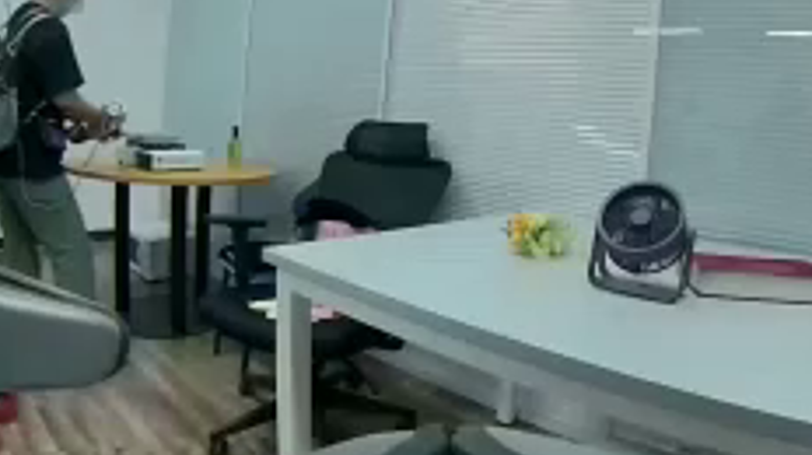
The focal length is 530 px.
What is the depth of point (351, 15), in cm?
233.2
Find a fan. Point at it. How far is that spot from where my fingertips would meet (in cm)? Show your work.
Where the fingertips would meet: pixel (411, 422), depth ≈ 10.7 cm
Fan: pixel (642, 243), depth ≈ 85.8 cm
Ahead = object depth - fingertip depth = 85.8 - 10.7 = 75.1 cm
Right of the fingertips ≈ 34.1 cm
Down from the fingertips ≈ 6.5 cm
Straight-line distance = √(ahead² + right² + down²) = √(75.1² + 34.1² + 6.5²) = 82.7 cm
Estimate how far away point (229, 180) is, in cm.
215.2
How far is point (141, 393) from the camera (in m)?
1.708
